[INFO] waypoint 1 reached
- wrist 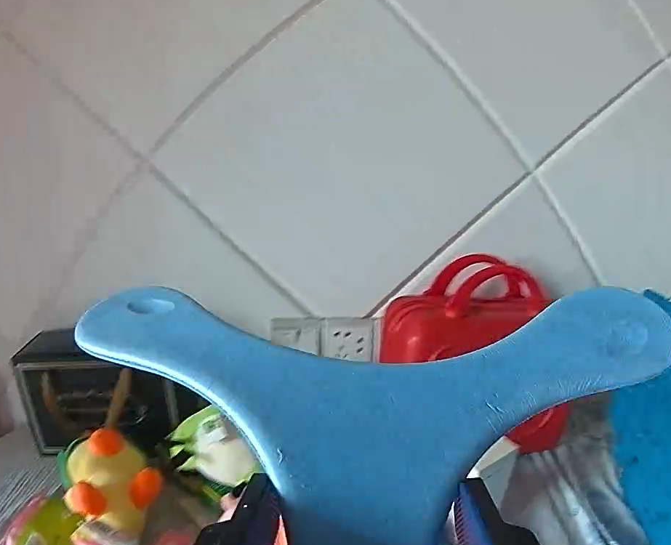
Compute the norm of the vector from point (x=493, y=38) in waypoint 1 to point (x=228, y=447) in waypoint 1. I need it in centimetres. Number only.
69
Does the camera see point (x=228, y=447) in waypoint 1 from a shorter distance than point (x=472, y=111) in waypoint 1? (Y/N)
Y.
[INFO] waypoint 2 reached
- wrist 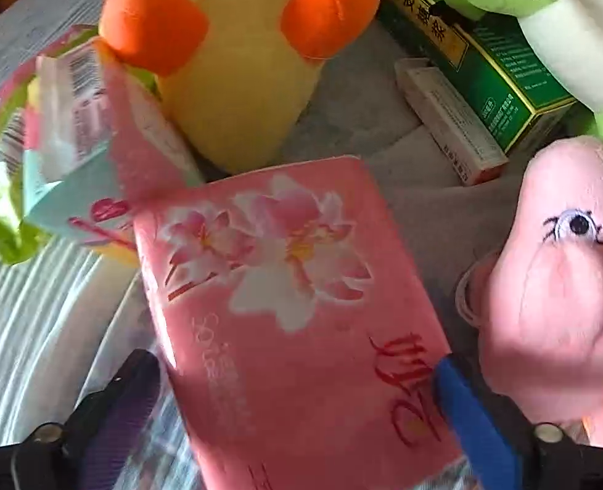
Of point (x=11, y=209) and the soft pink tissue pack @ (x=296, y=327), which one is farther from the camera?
point (x=11, y=209)
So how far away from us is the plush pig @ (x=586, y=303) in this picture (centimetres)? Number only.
9
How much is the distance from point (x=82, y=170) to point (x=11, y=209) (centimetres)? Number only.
9
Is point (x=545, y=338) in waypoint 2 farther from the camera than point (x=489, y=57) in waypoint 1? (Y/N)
N.
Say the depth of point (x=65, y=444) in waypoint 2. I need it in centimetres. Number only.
6
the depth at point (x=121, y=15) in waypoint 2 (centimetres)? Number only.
11
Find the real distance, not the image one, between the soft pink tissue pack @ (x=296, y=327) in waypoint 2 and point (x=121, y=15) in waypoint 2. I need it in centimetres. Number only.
13
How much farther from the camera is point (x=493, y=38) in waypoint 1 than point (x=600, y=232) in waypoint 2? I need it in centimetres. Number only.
51
